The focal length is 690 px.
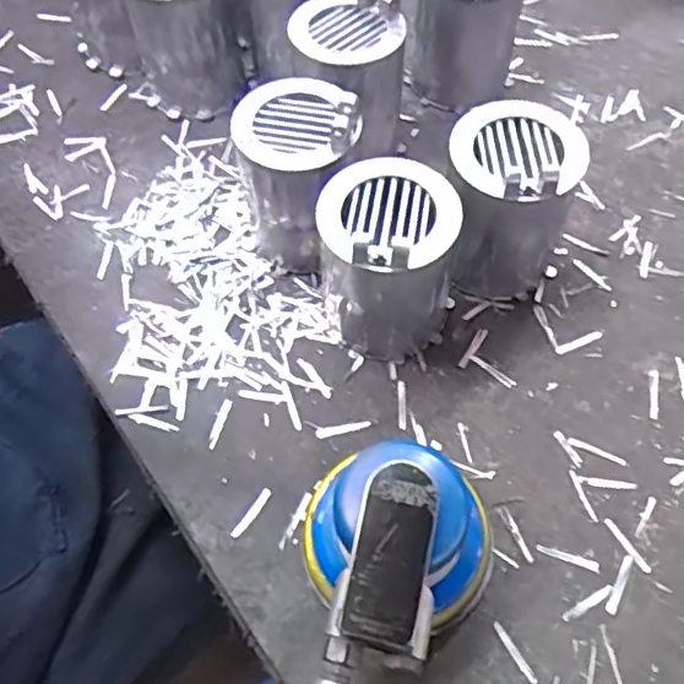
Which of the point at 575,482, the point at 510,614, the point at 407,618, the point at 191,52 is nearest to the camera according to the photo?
the point at 407,618

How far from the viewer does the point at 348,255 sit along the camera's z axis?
1.328 feet

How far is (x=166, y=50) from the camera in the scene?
1.955 ft

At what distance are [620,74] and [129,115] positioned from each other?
460 millimetres

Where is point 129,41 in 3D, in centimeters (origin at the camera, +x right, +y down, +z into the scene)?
(-19.4, -27.4, 62.6)

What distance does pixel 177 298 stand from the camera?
531 millimetres

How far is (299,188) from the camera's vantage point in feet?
1.494

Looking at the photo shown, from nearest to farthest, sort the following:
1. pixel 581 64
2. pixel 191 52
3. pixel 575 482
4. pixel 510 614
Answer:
pixel 510 614, pixel 575 482, pixel 191 52, pixel 581 64

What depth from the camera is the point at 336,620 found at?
33.2cm

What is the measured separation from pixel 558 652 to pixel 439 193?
28.1cm

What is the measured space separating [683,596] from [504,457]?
0.129m

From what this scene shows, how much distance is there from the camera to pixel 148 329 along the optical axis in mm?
516

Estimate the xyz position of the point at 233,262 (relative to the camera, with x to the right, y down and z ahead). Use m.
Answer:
(-0.086, -0.063, 0.545)

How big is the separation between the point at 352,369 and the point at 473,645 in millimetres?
196

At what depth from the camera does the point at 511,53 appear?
0.643 metres

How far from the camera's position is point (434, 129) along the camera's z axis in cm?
63.4

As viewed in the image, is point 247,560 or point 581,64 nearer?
point 247,560

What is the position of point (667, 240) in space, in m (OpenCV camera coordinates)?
(0.256, -0.079, 0.540)

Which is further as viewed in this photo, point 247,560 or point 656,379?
point 656,379

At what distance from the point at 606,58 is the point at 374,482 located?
512mm

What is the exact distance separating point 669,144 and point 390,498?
0.436 m

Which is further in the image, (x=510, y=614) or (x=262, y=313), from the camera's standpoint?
(x=262, y=313)

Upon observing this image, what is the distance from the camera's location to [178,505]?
1.468 feet
